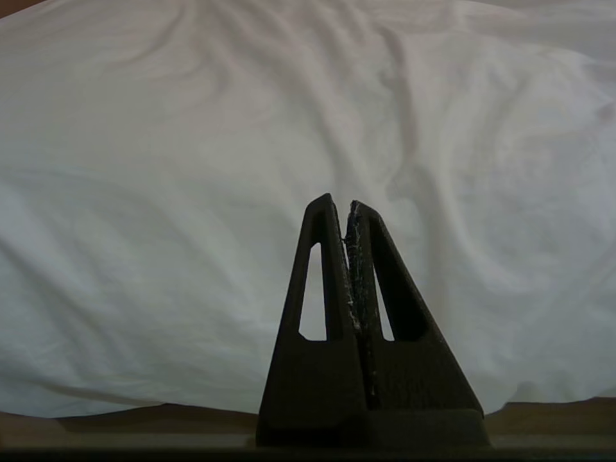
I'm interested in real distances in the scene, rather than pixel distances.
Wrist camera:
need distance pixel (128, 326) to pixel (431, 125)
Roughly is fine.
33 cm

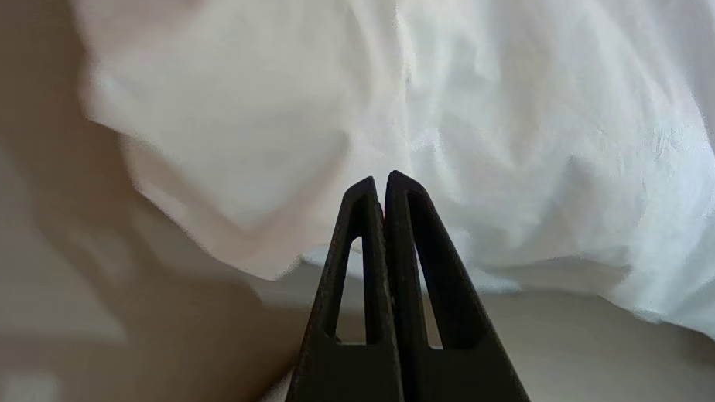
need distance pixel (627, 59) to pixel (463, 50)
Roughly is fine.
14 cm

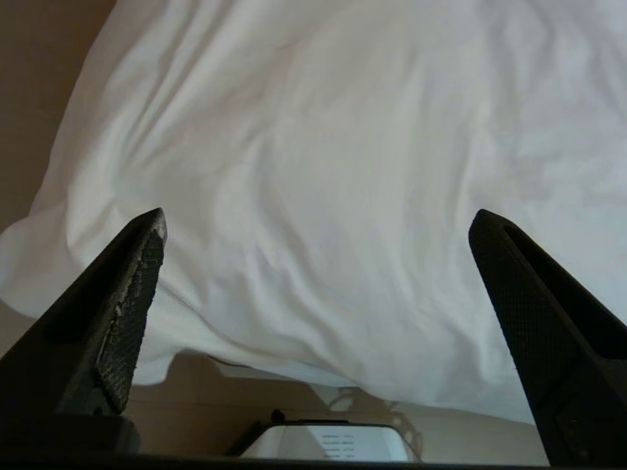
need distance pixel (134, 29) to pixel (439, 129)
Roughly is fine.
34 cm

